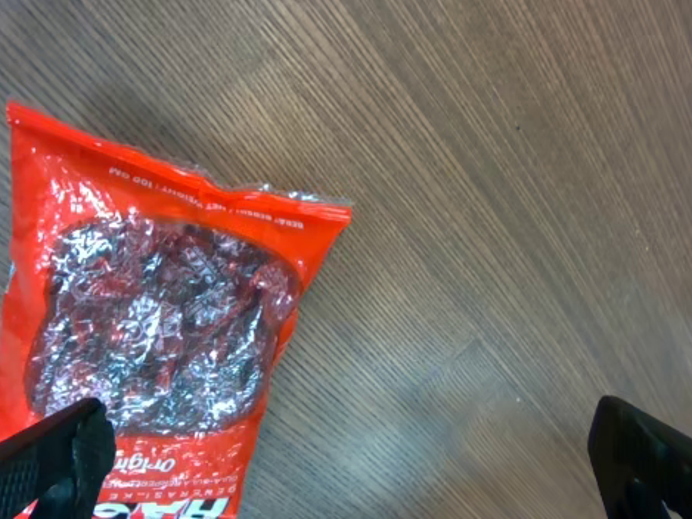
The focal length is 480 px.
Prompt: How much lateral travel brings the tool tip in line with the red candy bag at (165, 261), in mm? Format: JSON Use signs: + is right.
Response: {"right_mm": -59}

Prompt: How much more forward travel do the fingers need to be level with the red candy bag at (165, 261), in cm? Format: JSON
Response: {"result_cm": 6.6}

